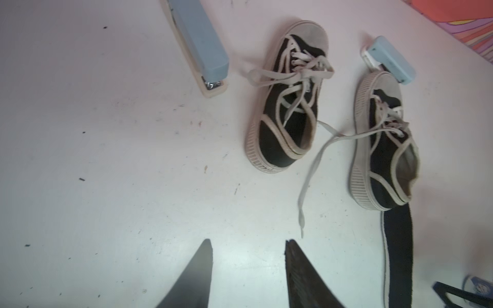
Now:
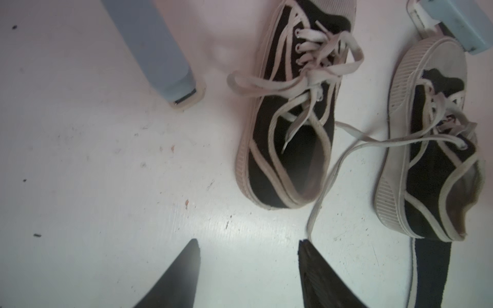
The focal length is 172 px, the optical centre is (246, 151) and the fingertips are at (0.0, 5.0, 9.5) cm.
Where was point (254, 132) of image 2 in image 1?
[264, 109]
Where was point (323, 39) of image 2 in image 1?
[309, 59]
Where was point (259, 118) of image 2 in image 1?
[268, 99]
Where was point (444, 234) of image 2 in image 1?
[398, 198]
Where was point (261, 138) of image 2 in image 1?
[270, 110]
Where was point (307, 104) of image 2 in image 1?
[300, 93]
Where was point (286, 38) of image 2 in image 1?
[286, 55]
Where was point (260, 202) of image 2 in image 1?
[266, 161]
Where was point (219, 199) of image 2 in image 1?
[231, 168]
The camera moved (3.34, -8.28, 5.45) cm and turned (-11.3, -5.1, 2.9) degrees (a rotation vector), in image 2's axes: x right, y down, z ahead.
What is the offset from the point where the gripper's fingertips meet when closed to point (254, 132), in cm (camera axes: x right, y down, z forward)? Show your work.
Same point in image 1: (264, 109)
Lens distortion: small
Without the rotation = (264, 109) rotated by (11.3, 5.1, -2.9) degrees = (278, 68)
Parallax in y = 68 − 132 = -64 px
Pixels from centre = 68 − 151 = -83 px
Depth = (focal length × move down − pixels from centre × move ahead) / parallax = (172 × (-8.28) − (-83) × 5.45) / (-64) = (-1424.16 − (-452.35)) / (-64) = -971.81 / (-64) = 15.2 cm
Right of the camera = (x − centre x) × depth / focal length = (254 − 246) × 15.2 / 172 = 0.7 cm
Down from the camera = (y − centre y) × depth / focal length = (132 − 151) × 15.2 / 172 = -1.7 cm
Offset = (right, down, depth) − fingertips = (0.7, -1.7, 15.2) − (0.0, 5.0, 9.5) = (0.7, -6.7, 5.7) cm
Between the fingers? no
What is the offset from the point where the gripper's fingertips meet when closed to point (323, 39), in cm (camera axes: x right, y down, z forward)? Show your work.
Same point in image 1: (309, 59)
Lens distortion: small, but non-square pixels can throw off triangulation
Depth by eye ≈ 16.7 cm
Right of the camera ≈ 7.5 cm
Down from the camera ≈ -10.2 cm
Offset = (right, down, depth) − fingertips = (7.5, -10.2, 16.7) − (0.0, 5.0, 9.5) = (7.5, -15.2, 7.2) cm
Between the fingers? no
